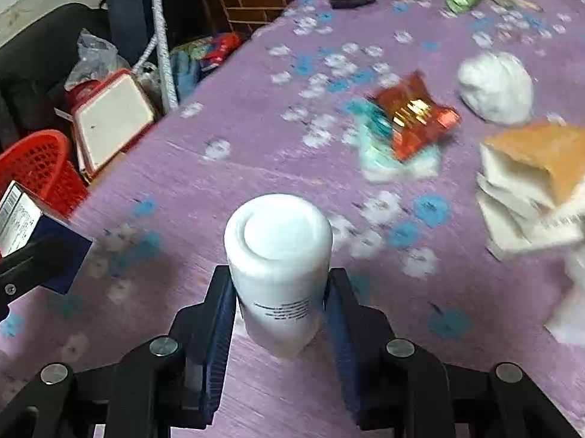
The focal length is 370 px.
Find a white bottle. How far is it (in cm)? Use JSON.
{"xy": [281, 266], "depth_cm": 10.9}
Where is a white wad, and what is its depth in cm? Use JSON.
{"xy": [496, 86], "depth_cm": 23.6}
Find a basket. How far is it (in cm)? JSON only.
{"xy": [27, 164], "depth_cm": 41.3}
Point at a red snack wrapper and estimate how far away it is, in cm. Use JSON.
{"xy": [413, 116], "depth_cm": 23.3}
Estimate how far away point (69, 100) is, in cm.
100.5
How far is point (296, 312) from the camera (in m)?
0.12
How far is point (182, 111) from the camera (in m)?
0.40
